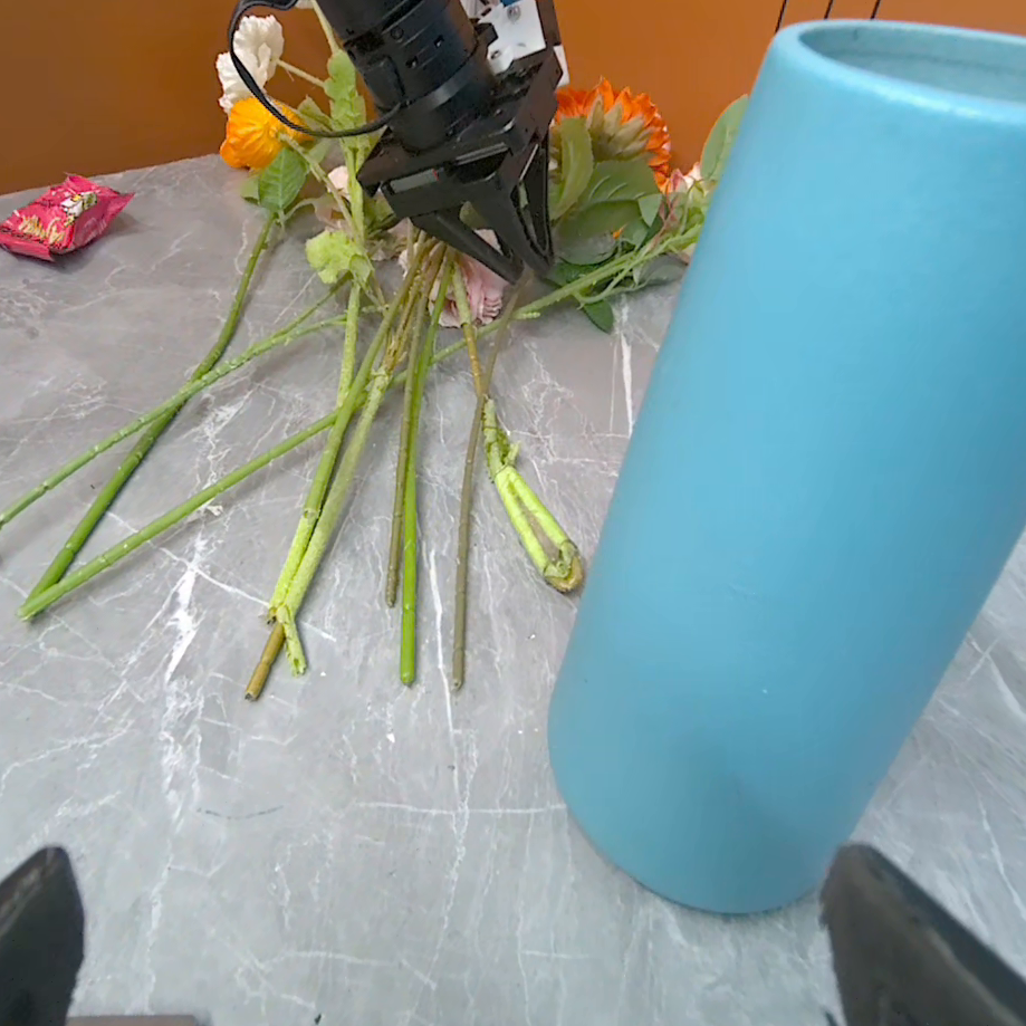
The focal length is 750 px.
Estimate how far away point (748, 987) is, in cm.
21.8
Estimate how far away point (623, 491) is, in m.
0.194
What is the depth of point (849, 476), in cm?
14.0
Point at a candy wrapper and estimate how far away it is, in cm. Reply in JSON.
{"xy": [64, 221], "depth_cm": 51.2}
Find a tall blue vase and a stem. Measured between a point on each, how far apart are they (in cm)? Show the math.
Tall blue vase: pixel (957, 180), depth ≈ 11.3 cm
Stem: pixel (41, 603), depth ≈ 29.7 cm
Offset in the image plane ≈ 25.6 cm
Depth offset = 29.7 − 11.3 = 18.4 cm
Distance = √(offset in the image plane² + depth offset²) = √(25.6² + 18.4²) = 31.5 cm
